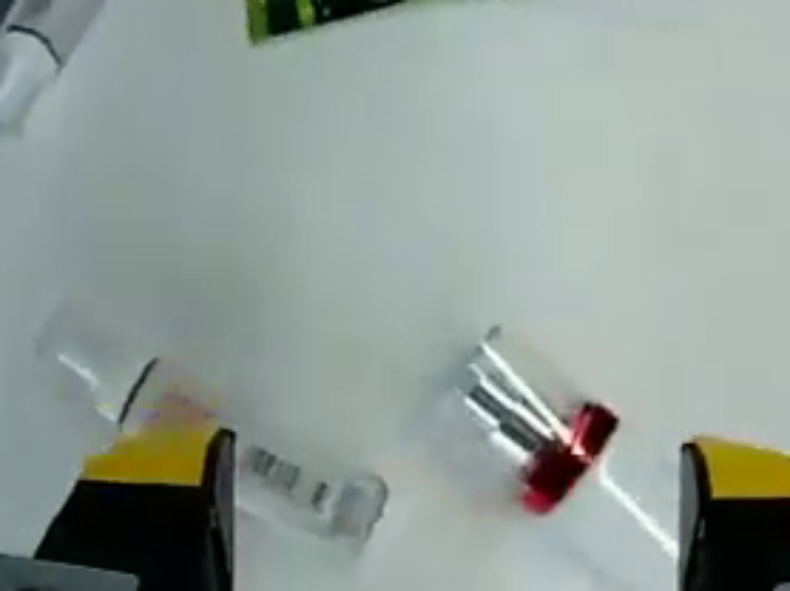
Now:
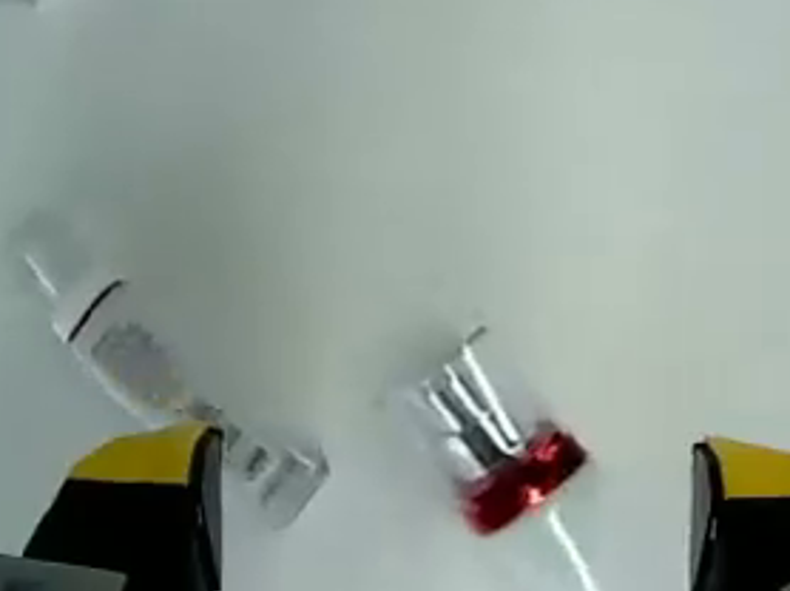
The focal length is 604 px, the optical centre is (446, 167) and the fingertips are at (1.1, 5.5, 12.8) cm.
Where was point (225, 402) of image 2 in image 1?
[277, 445]
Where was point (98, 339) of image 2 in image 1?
[147, 415]
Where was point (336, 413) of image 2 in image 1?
[382, 434]
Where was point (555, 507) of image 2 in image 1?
[604, 467]
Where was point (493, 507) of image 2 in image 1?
[543, 486]
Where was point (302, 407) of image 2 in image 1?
[350, 435]
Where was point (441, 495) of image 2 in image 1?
[494, 488]
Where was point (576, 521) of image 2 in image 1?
[627, 474]
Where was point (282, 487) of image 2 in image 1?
[349, 513]
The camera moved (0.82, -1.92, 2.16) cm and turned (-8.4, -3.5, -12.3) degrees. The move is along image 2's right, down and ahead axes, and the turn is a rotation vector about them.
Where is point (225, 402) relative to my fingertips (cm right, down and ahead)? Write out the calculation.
Same point in image 1: (277, 445)
Lens distortion: significant, but it mostly cancels in the depth
Corrected for the turn = (277, 445) rotated by (8.4, 3.5, 12.3) degrees = (281, 306)
Disparity in y = 306 − 402 = -96 px
Pixels from centre = 306 − 167 = 139 px
Depth = (focal length × move down − pixels from centre × move ahead) ÷ disparity = (604 × (-1.92) − 139 × 2.16) ÷ (-96) = (-1159.68 − 300.24) ÷ (-96) = -1459.92 ÷ (-96) = 15.2 cm
Right of the camera ≈ -6.2 cm
Down from the camera ≈ 6.6 cm
From the fingertips = (right, down, depth) − fingertips = (-6.2, 6.6, 15.2) − (1.1, 5.5, 12.8) = (-7.3, 1.1, 2.4) cm
Would the fingertips close on that exact spot? no
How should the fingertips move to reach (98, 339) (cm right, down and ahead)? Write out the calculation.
Same point in image 1: (147, 415)
Lens distortion: significant, but it mostly cancels in the depth
Corrected for the turn = (147, 415) rotated by (8.4, 3.5, 12.3) degrees = (169, 252)
Disparity in y = 252 − 339 = -87 px
Pixels from centre = 252 − 167 = 85 px
Depth = (focal length × move down − pixels from centre × move ahead) ÷ disparity = (604 × (-1.92) − 85 × 2.16) ÷ (-87) = (-1159.68 − 183.6) ÷ (-87) = -1343.28 ÷ (-87) = 15.4 cm
Right of the camera ≈ -10.5 cm
Down from the camera ≈ 5.2 cm
From the fingertips = (right, down, depth) − fingertips = (-10.5, 5.2, 15.4) − (1.1, 5.5, 12.8) = (-11.6, -0.3, 2.6) cm
Would the fingertips close on that exact spot? no
